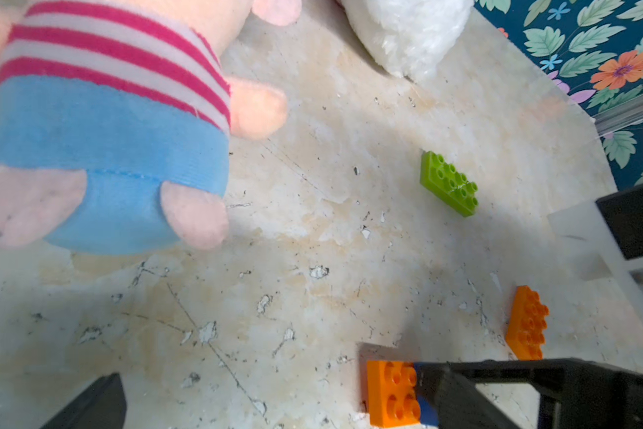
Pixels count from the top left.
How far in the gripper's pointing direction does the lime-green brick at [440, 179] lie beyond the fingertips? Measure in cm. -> approx. 20.5 cm
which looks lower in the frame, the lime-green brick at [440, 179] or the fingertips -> the fingertips
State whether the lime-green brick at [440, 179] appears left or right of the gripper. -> right
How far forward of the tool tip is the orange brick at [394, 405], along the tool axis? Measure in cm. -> approx. 5.6 cm
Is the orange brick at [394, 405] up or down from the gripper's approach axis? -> down
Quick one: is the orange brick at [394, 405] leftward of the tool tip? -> no
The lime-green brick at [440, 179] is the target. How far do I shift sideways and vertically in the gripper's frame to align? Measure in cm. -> right 13.5 cm, down 2.6 cm
